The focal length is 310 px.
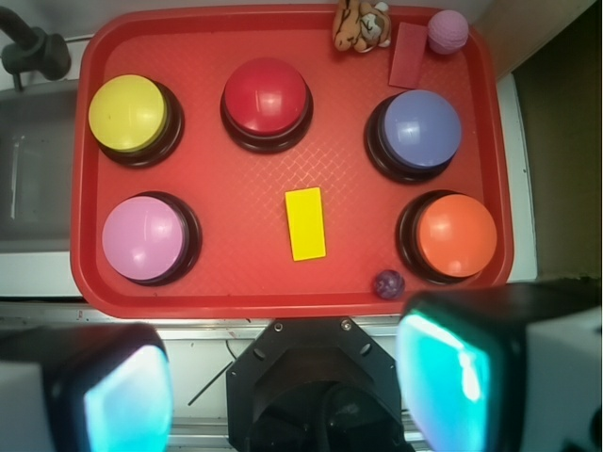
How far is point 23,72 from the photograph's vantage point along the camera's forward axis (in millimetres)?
290

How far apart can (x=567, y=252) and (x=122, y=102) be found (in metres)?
0.42

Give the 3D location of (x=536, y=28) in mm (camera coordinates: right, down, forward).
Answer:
(214, -173, 235)

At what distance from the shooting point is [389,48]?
1.000 feet

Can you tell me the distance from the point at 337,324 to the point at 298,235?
84mm

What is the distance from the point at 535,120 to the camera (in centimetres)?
28.9

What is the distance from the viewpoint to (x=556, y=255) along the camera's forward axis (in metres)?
0.27

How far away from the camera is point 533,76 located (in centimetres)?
28.1

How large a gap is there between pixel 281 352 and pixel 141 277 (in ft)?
0.44

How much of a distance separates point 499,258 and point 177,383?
32.2 cm

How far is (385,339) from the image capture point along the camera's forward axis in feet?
0.93

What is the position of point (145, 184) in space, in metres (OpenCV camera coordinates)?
(-0.134, -0.044, 0.293)

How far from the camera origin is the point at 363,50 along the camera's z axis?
29.5 cm

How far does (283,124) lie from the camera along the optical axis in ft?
0.89

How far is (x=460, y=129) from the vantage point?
0.27 metres

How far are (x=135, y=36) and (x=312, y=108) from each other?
0.655 feet

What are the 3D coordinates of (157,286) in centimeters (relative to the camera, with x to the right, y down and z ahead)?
(-11.9, 5.2, 28.4)

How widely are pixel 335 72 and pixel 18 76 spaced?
334 mm
